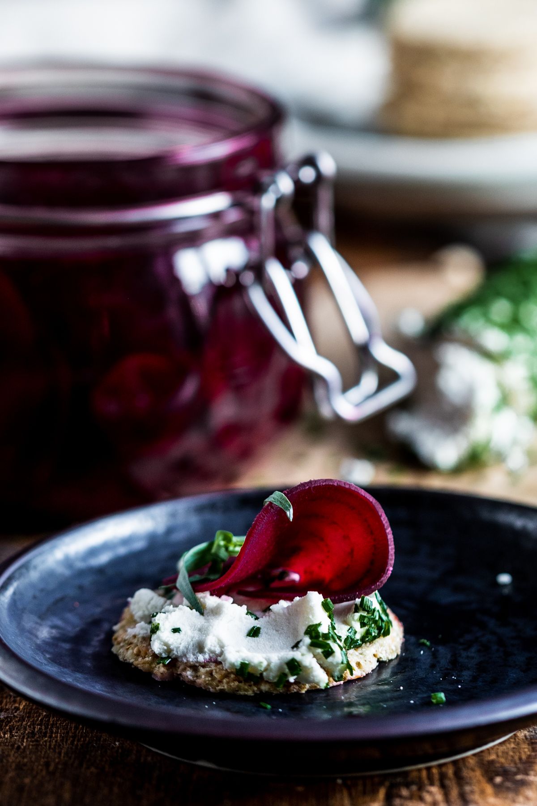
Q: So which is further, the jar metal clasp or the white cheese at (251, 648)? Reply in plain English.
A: Given the jar metal clasp and the white cheese at (251, 648), the farther one from the lens is the jar metal clasp.
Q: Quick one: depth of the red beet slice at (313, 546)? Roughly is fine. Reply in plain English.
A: The red beet slice at (313, 546) lies at roughly 27 centimeters from the camera.
